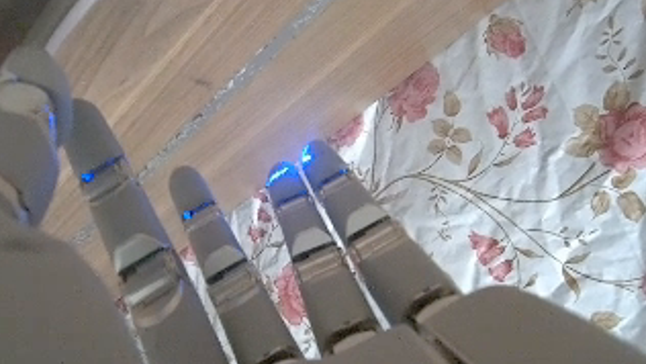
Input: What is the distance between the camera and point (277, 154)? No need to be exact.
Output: 0.53 m
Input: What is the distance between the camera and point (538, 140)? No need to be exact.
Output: 0.49 m
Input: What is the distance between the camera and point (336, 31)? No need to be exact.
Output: 0.35 m
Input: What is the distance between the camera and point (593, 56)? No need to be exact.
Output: 0.47 m
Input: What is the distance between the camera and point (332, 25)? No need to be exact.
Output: 0.34 m
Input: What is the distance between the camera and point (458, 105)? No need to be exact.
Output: 0.52 m
